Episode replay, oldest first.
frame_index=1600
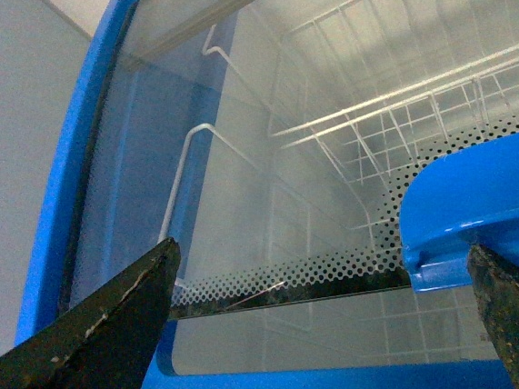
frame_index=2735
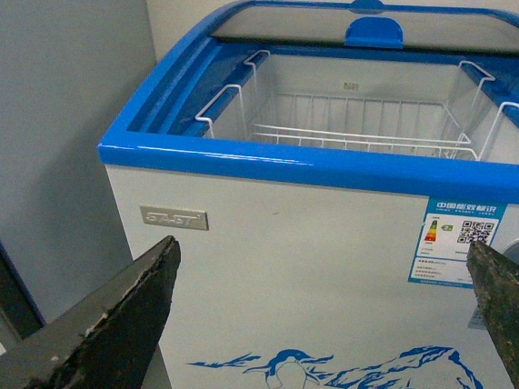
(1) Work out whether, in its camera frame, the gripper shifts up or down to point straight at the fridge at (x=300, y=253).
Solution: Down
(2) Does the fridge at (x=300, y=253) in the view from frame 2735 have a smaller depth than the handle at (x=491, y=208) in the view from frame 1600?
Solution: No
